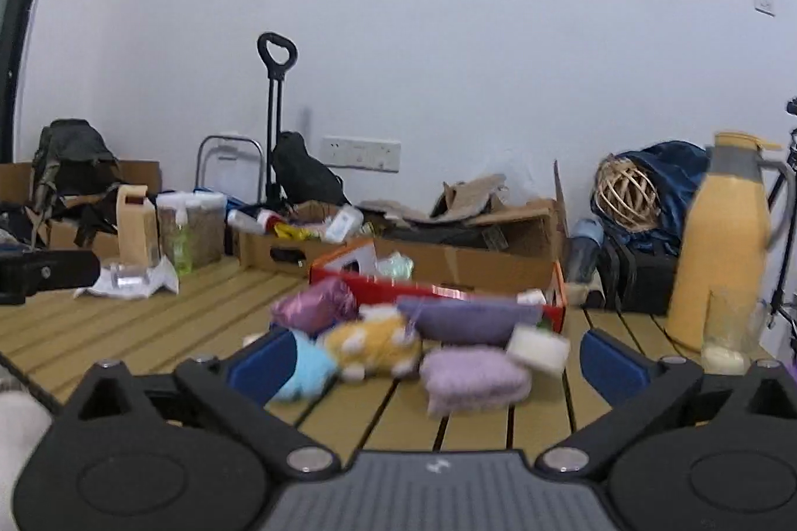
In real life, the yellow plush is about 9.0 centimetres long.
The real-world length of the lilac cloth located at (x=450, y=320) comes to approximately 12.5 centimetres.
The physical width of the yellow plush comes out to 5.5 centimetres.
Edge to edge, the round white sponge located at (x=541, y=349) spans 3.7 centimetres.
